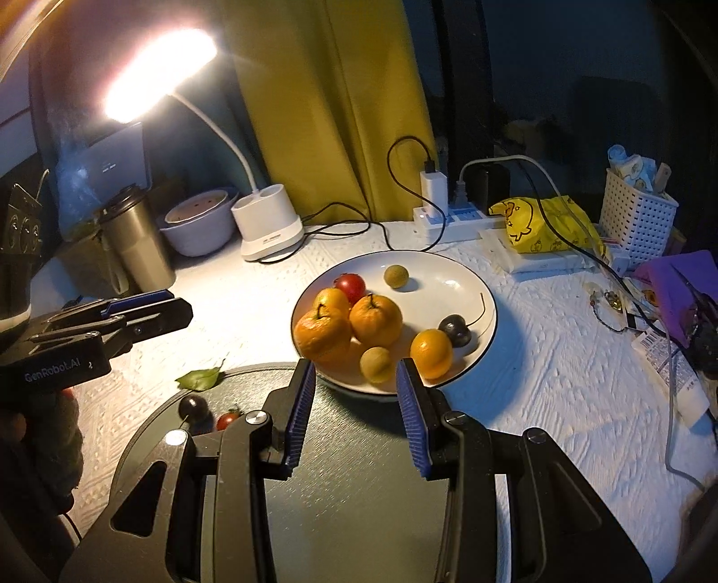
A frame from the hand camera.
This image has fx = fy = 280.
Camera-to-dark cherry near (456, 330) range (cm)? Maybe 20.3 cm.
Would you say the grey plate near (360, 494) is behind the red cherry tomato near (351, 288), depth-wise, from the camera's view? (yes/no) no
distance from camera to the power strip near (449, 220) (cm)? 34.2 cm, roughly.
Compared with the green leaf near (200, 380), is the white plate near (449, 274) closer to the camera? (yes/no) no
What is the range offset of the surface at (392, 345) behind the surface at (145, 319) (cm)? By about 10.7 cm.
